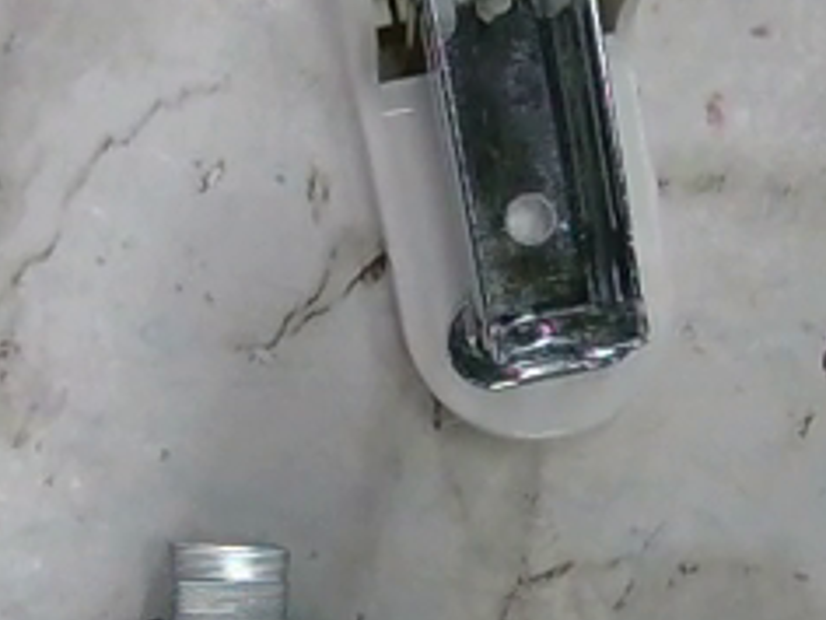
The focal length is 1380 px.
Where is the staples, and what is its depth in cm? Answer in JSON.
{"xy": [225, 583], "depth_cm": 14.8}
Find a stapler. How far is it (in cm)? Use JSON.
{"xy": [502, 89], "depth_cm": 12.5}
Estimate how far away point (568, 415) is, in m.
0.143
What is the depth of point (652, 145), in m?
0.142
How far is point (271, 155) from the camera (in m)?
0.143
